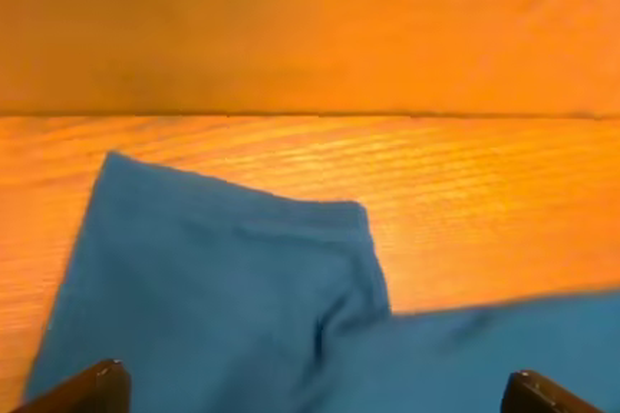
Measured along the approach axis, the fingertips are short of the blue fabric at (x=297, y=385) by 4.8 inches.
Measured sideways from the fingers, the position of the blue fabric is 0.5 inches to the left.
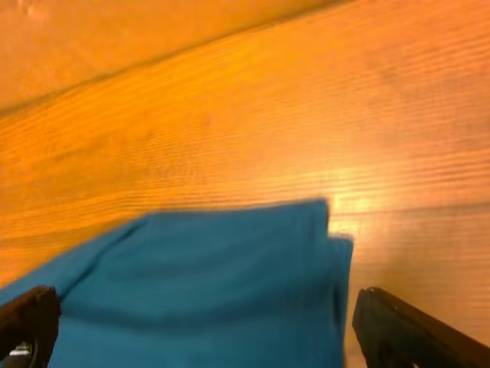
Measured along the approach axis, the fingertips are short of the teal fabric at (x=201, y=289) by 5.3 inches.
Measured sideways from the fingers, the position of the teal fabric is 0.2 inches to the left.
